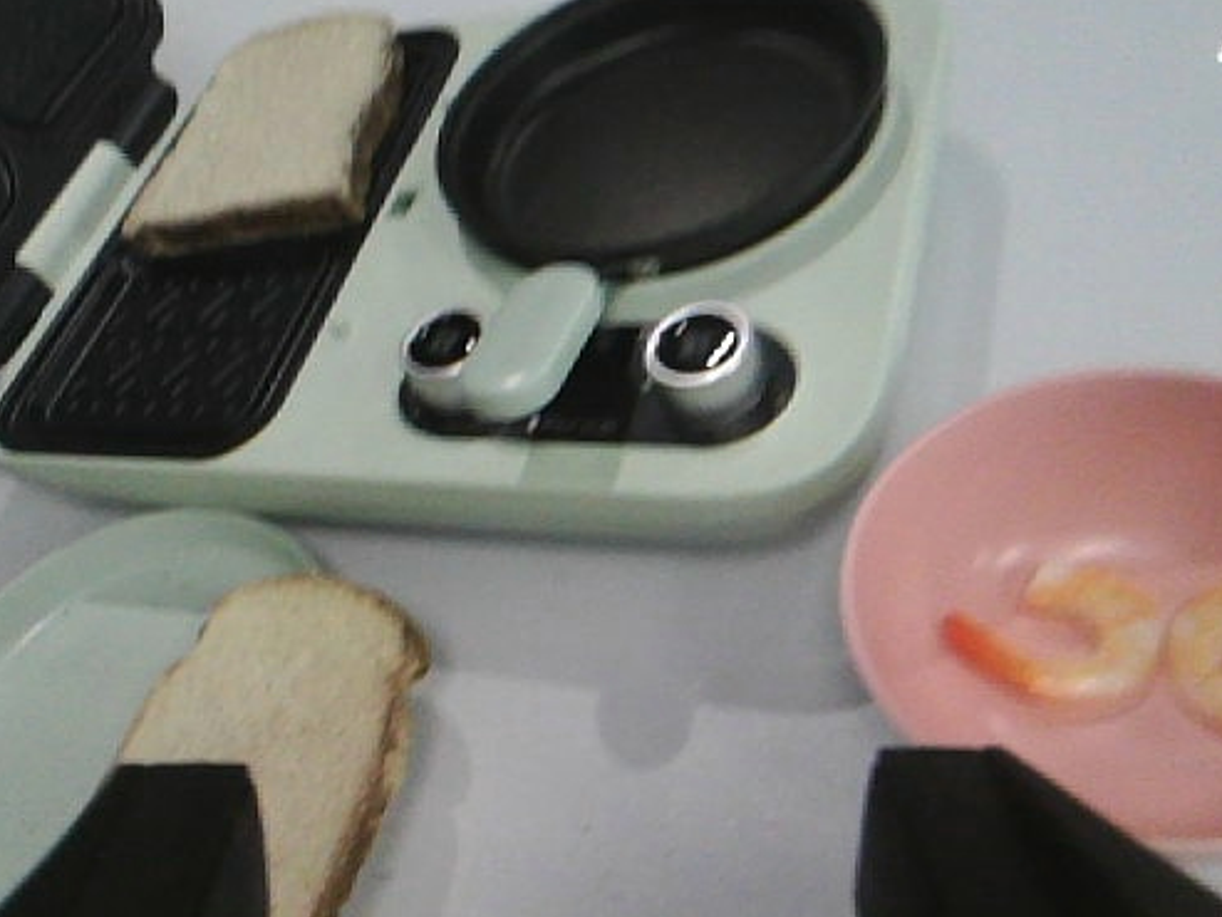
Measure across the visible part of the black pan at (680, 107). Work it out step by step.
Actual span ≈ 15.6 cm
Opposite edges: (450, 201), (884, 38)
Span in pixels = √((884 − 450)² + (201 − 38)²) = 464 px
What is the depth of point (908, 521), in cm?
32.9
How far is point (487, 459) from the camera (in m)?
0.381
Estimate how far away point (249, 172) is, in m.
0.493
